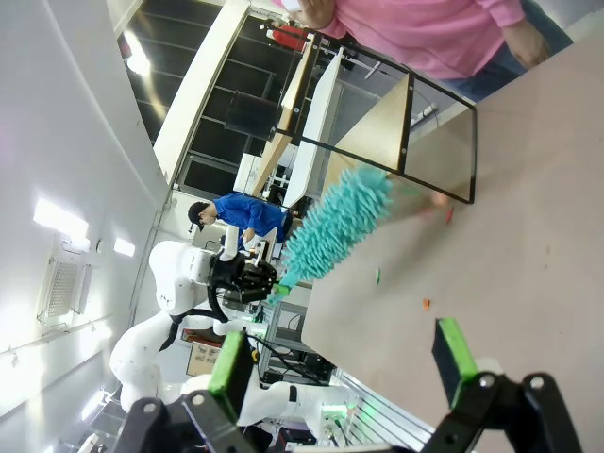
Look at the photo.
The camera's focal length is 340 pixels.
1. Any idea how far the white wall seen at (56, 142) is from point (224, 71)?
417 cm
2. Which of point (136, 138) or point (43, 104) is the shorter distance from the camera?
point (43, 104)
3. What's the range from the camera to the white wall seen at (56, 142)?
200 cm
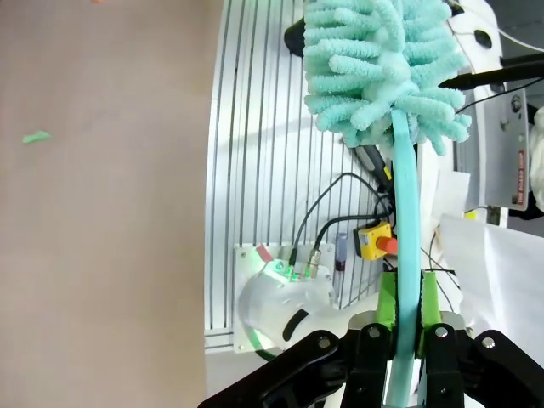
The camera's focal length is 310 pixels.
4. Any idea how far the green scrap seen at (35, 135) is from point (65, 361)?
30 cm
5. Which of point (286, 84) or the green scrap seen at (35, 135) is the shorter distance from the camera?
the green scrap seen at (35, 135)
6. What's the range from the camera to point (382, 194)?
64 cm
